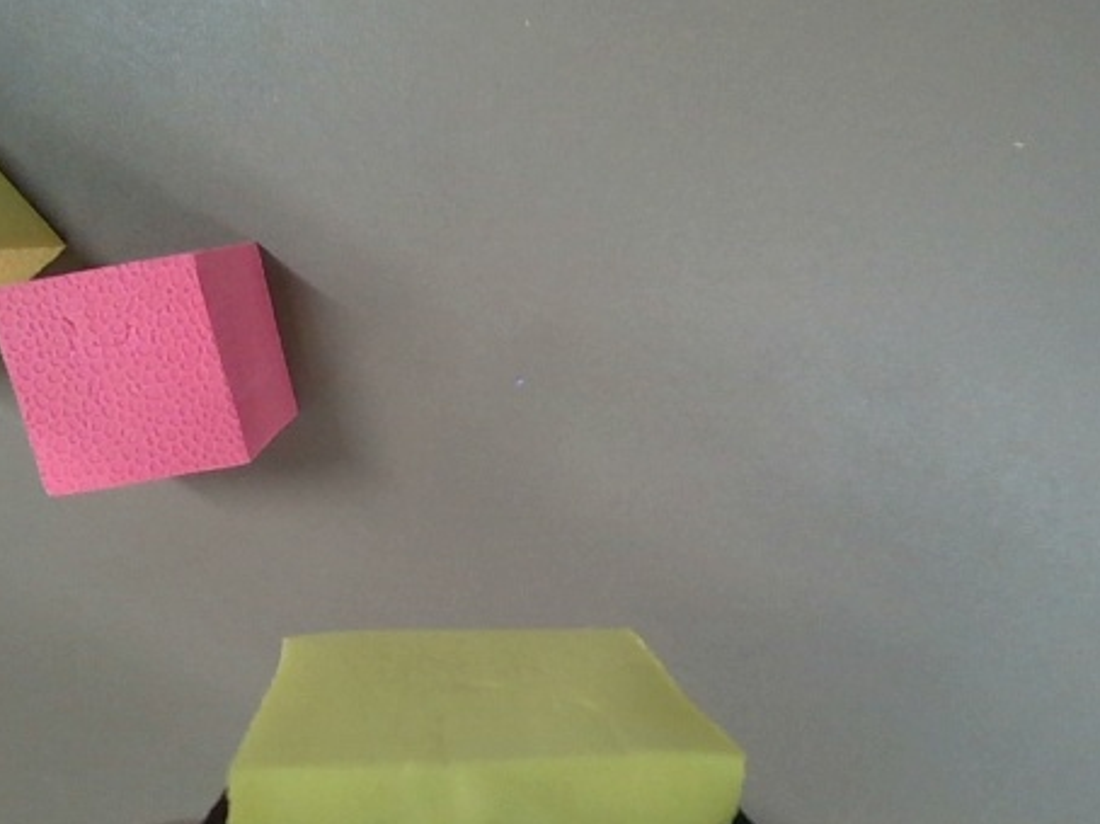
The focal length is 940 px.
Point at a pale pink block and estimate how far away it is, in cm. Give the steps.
Location: (149, 367)
Edges: (18, 395), (279, 345)
Span in pixels = √((279 - 18)² + (395 - 345)²) = 266 px
Actual span ≈ 7.7 cm
Depth = focal length × actual span / span in pixels = 940 × 7.7 / 266 = 27.2 cm
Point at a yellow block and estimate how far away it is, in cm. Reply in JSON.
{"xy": [476, 822], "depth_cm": 11.3}
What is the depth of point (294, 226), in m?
0.308
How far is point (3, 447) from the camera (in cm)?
32.4
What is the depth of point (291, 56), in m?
0.294
